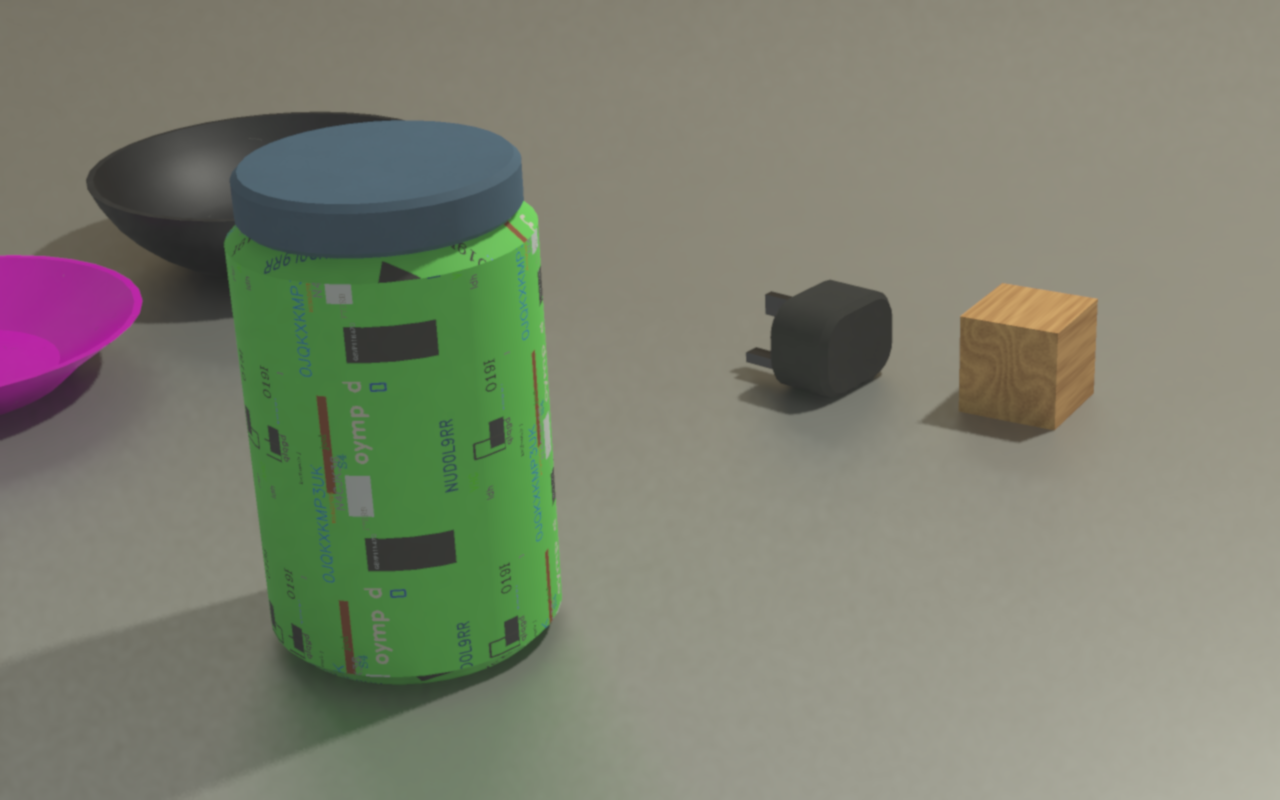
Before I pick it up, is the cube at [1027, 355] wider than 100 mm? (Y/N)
N.
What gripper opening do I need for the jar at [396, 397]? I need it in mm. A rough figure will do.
84 mm.
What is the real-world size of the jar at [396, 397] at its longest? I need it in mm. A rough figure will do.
159 mm.
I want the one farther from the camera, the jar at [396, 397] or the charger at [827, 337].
The charger.
